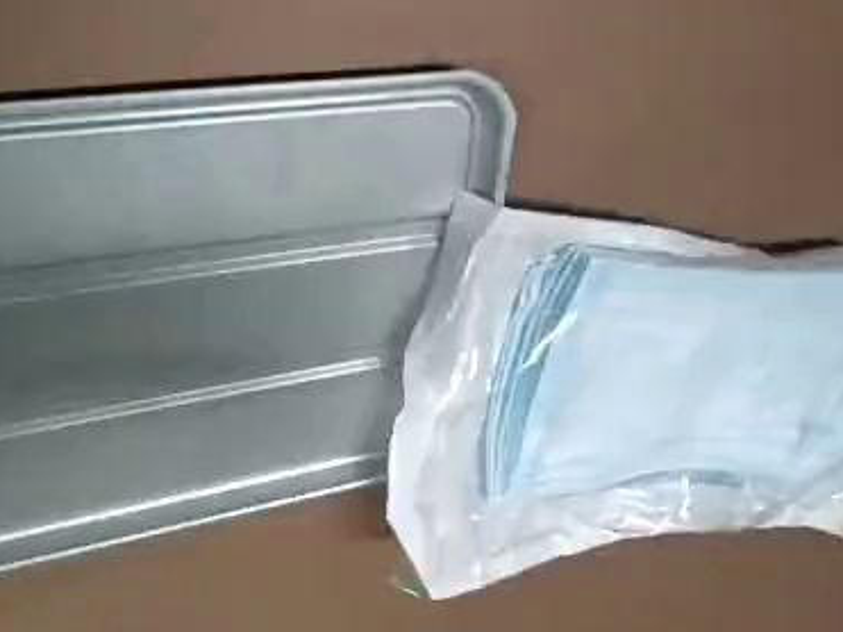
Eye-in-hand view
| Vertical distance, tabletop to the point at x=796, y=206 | 0.00 m |
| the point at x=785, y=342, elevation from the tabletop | 0.02 m |
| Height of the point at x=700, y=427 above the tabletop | 0.02 m |
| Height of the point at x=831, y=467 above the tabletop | 0.03 m |
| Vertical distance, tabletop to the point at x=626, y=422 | 0.02 m |
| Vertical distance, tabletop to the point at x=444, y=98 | 0.00 m |
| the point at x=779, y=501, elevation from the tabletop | 0.03 m |
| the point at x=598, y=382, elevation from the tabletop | 0.02 m |
